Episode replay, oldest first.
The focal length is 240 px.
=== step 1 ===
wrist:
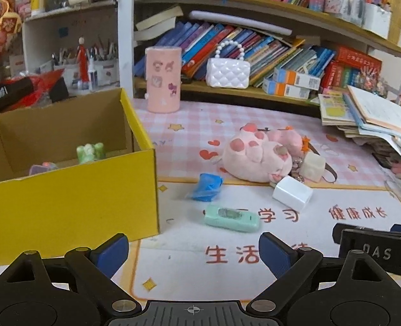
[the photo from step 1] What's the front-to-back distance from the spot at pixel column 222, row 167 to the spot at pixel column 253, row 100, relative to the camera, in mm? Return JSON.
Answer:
{"value_mm": 295}
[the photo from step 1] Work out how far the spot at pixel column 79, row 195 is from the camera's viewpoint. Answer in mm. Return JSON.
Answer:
{"value_mm": 199}
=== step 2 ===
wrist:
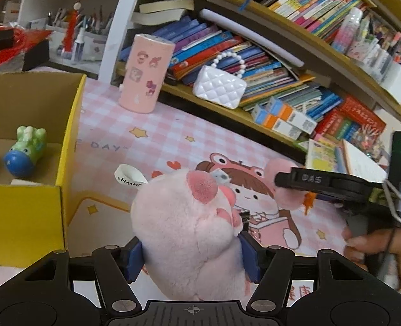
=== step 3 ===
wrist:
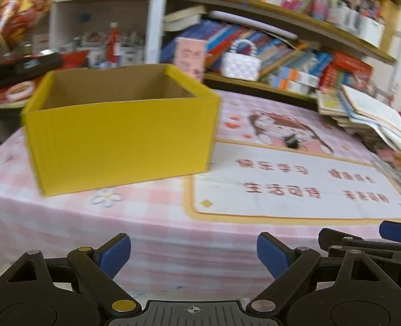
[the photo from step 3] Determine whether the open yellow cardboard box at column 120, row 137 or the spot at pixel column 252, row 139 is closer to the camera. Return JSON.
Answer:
{"value": "open yellow cardboard box at column 120, row 137"}
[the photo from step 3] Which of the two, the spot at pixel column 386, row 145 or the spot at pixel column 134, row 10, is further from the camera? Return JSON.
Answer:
{"value": "spot at pixel column 134, row 10"}
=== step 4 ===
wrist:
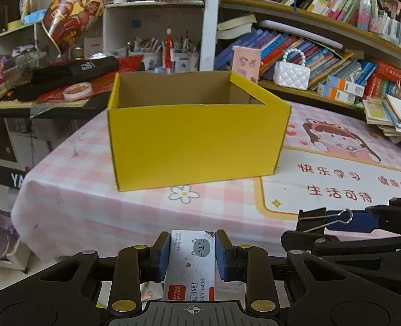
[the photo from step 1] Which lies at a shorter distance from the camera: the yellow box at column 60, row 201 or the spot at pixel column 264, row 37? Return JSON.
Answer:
{"value": "yellow box at column 60, row 201"}
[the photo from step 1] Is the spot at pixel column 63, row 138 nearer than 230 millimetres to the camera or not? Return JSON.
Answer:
{"value": false}
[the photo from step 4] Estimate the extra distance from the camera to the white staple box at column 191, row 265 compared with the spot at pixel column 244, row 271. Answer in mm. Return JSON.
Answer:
{"value_mm": 24}
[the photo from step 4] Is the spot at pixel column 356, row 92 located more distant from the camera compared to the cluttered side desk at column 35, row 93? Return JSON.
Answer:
{"value": true}
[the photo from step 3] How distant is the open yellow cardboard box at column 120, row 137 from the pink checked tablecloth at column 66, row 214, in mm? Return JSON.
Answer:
{"value_mm": 118}
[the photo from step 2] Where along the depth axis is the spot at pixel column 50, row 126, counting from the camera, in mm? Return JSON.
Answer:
{"value_mm": 301}
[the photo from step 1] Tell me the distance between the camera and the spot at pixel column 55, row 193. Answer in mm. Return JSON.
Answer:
{"value_mm": 186}
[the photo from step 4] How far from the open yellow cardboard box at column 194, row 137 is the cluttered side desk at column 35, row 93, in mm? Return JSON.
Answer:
{"value_mm": 643}
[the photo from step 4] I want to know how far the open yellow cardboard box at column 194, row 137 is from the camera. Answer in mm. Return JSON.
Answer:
{"value_mm": 297}
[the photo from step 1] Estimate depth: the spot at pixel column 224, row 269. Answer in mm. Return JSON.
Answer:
{"value_mm": 245}
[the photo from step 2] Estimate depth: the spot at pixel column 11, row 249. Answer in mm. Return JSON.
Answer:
{"value_mm": 147}
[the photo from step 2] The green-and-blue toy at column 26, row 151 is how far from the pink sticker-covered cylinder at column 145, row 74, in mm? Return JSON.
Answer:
{"value_mm": 293}
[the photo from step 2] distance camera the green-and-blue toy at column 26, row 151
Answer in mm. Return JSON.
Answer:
{"value_mm": 239}
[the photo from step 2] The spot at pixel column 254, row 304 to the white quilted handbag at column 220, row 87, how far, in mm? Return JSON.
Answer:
{"value_mm": 588}
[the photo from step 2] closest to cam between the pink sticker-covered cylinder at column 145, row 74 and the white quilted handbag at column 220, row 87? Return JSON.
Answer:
{"value": "pink sticker-covered cylinder"}
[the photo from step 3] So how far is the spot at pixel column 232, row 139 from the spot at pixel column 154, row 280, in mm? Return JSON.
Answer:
{"value_mm": 299}
